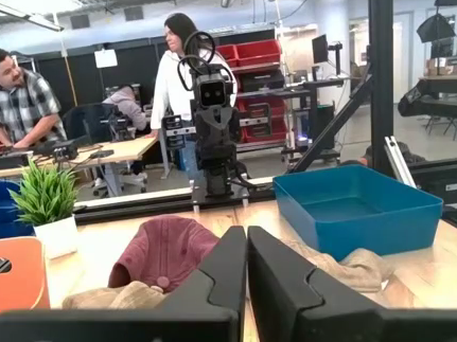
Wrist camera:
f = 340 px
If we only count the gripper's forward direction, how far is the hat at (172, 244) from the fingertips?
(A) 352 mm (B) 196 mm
A
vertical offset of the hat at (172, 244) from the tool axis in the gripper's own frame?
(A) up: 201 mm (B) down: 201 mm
B
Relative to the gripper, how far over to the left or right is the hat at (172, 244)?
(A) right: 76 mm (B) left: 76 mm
B
